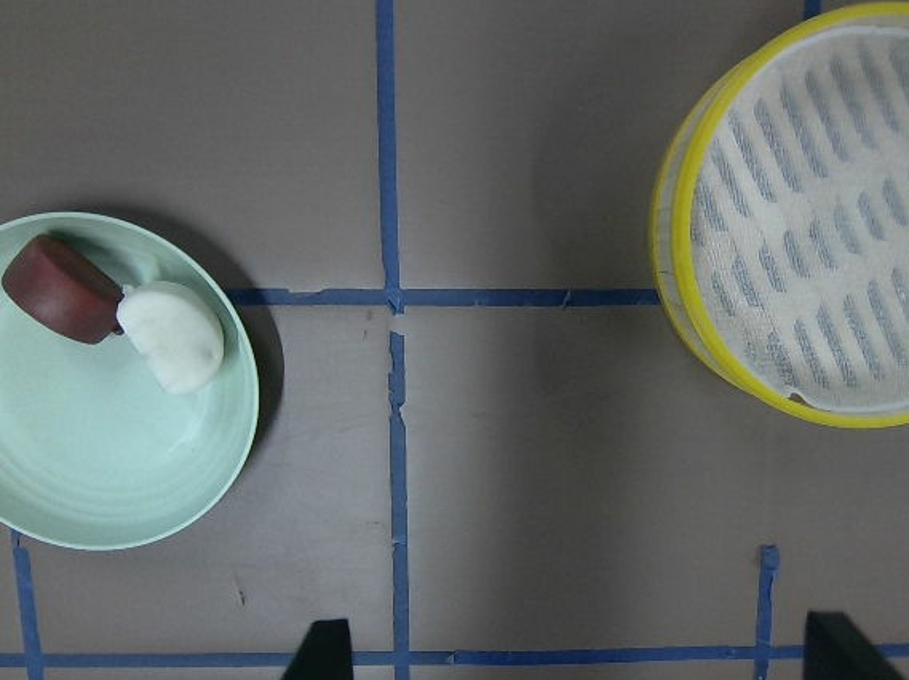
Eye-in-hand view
[request] Looking at this frame, how far are the fingertips from the reddish-brown flat-topped bun at pixel (51, 281)? Measure in meters. A rough figure will do. Reply in plain English.
[reply] I estimate 0.38 m.
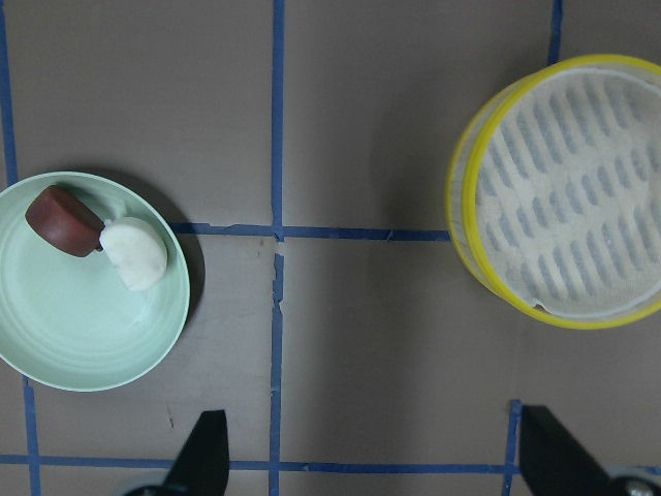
[request] Looking at this frame, how far are the fingertips from the pale green plate at pixel (76, 331)? Measure in meters. A rough figure will do. Reply in plain English.
[reply] I estimate 0.40 m.
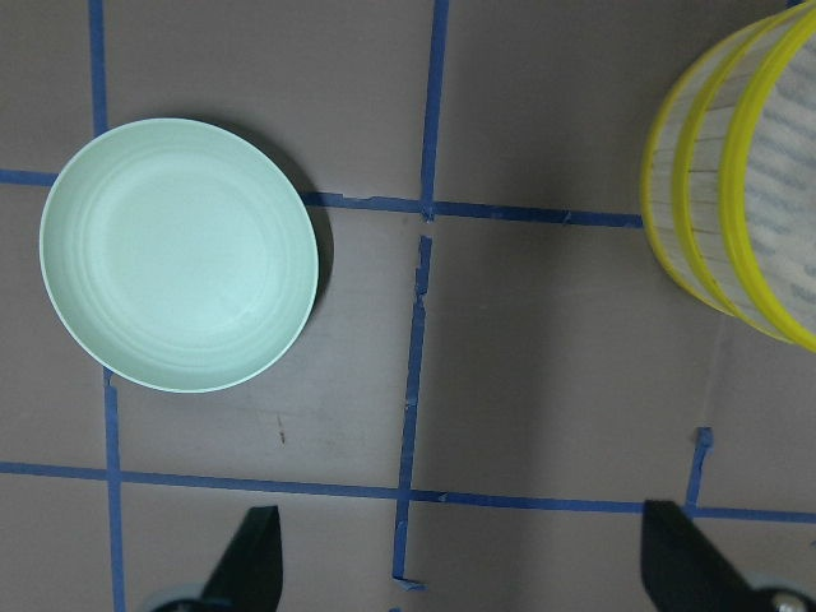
[request] Looking at this frame, how far are the fingertips from the pale green plate at pixel (180, 251)? Measure in meters. A rough figure will do. Reply in plain English.
[reply] I estimate 0.36 m.
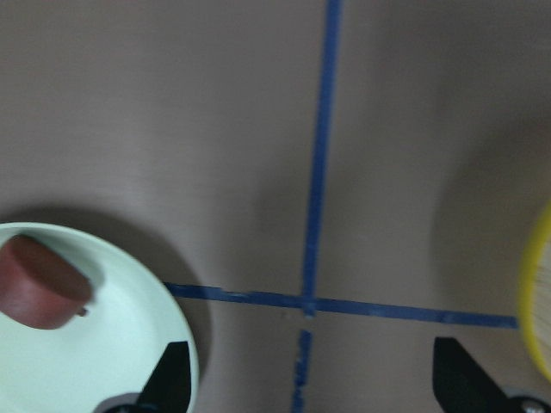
[request] Looking at this frame, how far are the fingertips from the pale green plate at pixel (92, 360)? Measure in meters. A rough figure will do. Reply in plain English.
[reply] I estimate 0.21 m.
